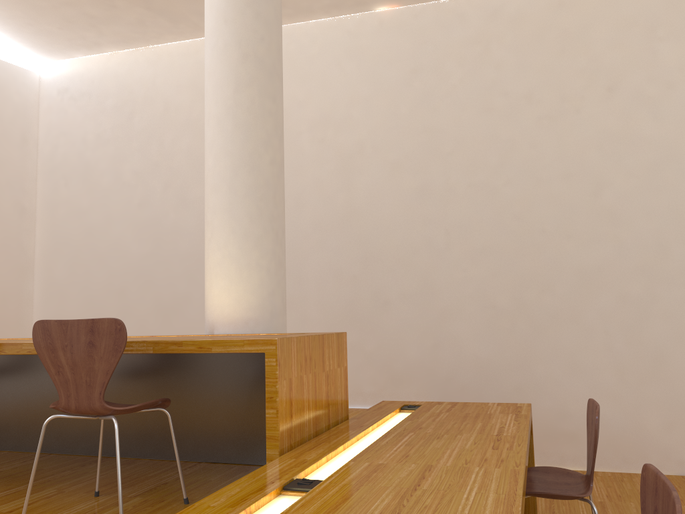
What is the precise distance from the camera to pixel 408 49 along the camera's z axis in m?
4.63

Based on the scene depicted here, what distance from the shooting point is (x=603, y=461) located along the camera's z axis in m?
3.93

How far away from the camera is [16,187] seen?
17.9ft

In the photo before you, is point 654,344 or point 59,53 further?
point 59,53

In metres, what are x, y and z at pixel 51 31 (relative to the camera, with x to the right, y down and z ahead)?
(-2.51, -1.95, 5.13)

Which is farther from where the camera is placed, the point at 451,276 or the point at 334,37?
the point at 334,37

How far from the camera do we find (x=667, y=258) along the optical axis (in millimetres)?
3923

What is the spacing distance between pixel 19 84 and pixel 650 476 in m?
6.00

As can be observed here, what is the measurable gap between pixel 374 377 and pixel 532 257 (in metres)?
1.45

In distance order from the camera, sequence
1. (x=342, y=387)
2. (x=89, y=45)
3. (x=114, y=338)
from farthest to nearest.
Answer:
(x=89, y=45) > (x=342, y=387) > (x=114, y=338)

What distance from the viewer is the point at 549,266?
4.15 metres

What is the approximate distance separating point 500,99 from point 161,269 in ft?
10.2

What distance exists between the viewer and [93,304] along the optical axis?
17.5 feet

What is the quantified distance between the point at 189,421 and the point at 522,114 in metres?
3.09

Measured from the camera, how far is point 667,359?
12.7 ft

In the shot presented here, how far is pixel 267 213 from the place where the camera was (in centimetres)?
305

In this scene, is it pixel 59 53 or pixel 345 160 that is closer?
pixel 345 160

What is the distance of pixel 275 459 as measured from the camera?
1.88 m

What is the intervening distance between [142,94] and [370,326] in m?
2.98

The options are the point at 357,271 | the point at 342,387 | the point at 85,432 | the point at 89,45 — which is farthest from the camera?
the point at 89,45

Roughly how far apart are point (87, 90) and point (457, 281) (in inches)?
153

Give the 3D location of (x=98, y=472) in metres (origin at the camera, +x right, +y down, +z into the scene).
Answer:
(-0.95, 0.84, 2.32)

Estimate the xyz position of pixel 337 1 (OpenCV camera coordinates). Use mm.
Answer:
(-39, -1987, 4606)
